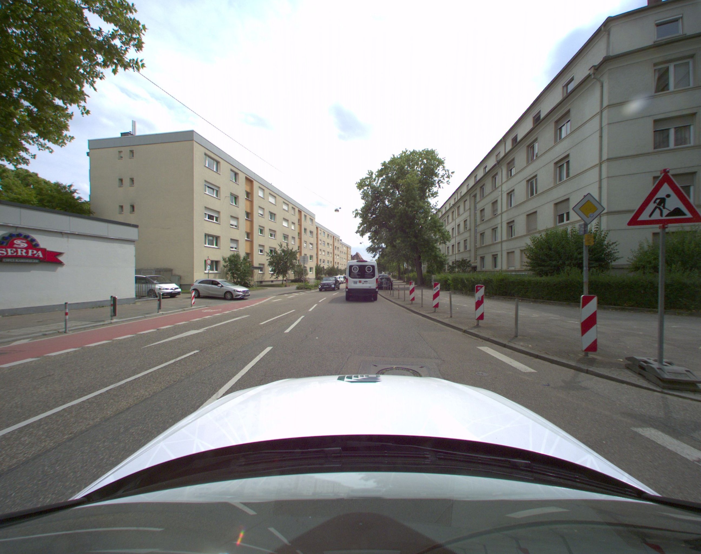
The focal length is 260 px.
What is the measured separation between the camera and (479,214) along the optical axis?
3454 centimetres

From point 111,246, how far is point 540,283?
71.5 ft

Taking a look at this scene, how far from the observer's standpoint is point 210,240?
95.1 ft

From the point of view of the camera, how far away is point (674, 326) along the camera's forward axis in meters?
6.83

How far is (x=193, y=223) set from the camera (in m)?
25.9

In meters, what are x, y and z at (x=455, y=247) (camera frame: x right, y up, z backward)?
(17.55, 4.84, -45.94)

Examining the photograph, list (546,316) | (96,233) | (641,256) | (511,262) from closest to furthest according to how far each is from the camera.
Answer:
(546,316), (641,256), (96,233), (511,262)

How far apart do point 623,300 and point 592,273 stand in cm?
145

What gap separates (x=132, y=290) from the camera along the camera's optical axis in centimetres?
1486

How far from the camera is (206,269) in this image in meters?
27.9

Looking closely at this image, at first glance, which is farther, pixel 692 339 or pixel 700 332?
pixel 700 332

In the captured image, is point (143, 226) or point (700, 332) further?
point (143, 226)

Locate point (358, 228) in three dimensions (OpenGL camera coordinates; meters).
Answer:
(0.41, 6.22, -35.06)

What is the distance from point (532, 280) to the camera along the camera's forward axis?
508 inches

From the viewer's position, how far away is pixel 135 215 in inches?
1058

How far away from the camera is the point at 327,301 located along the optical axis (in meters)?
16.2

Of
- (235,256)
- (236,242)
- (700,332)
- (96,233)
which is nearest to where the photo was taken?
(700,332)

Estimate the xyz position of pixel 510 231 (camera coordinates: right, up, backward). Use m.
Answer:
(15.81, 4.46, -26.81)

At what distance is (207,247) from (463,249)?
35.5 meters

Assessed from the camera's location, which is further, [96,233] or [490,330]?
[96,233]

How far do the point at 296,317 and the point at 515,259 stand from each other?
23.7m

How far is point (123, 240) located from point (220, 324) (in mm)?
10496

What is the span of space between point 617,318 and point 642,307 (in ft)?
8.49
